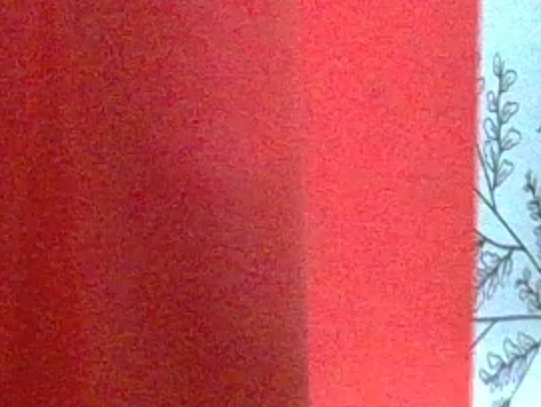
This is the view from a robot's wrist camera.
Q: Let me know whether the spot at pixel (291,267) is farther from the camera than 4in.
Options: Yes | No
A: No
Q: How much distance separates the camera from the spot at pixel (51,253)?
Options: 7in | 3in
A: 3in
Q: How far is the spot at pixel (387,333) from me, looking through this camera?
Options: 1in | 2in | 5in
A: 5in
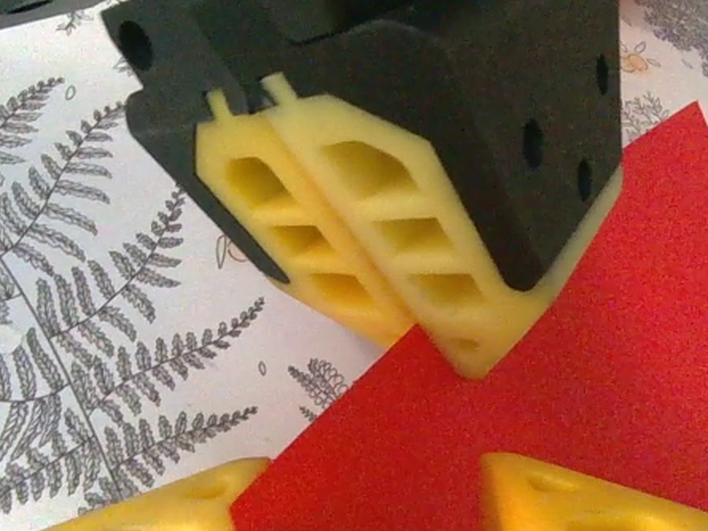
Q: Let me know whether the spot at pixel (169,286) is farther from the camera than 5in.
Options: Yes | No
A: Yes
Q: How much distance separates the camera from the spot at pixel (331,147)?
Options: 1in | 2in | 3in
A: 3in
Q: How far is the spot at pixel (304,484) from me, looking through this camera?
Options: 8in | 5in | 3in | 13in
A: 3in
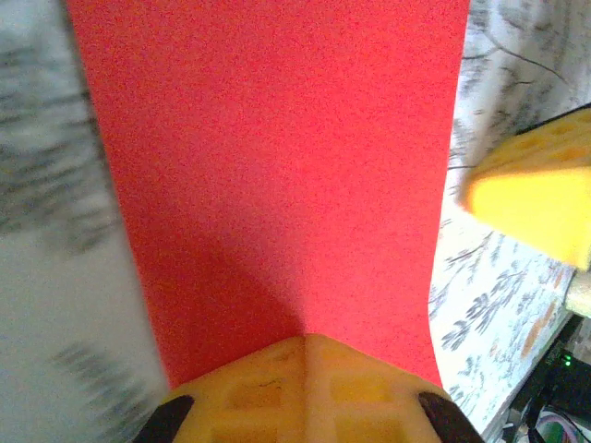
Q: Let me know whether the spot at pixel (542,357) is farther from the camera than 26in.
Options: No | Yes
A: No
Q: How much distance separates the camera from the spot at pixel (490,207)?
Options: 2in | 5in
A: 5in
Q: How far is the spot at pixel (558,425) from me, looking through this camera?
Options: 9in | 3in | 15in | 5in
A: 15in
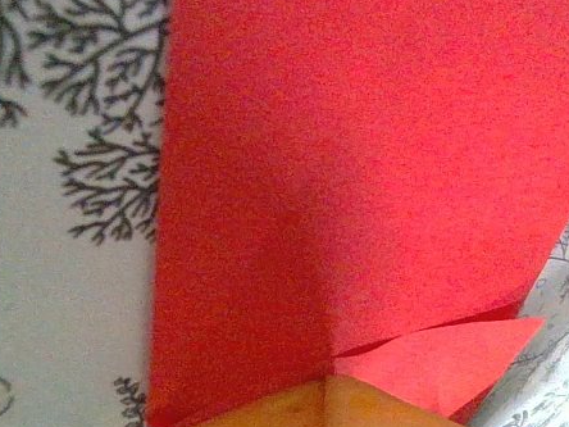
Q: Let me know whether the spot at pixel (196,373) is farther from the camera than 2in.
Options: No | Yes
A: Yes
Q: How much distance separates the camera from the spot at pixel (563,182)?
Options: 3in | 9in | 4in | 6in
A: 4in
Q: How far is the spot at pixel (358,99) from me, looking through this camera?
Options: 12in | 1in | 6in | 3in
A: 3in
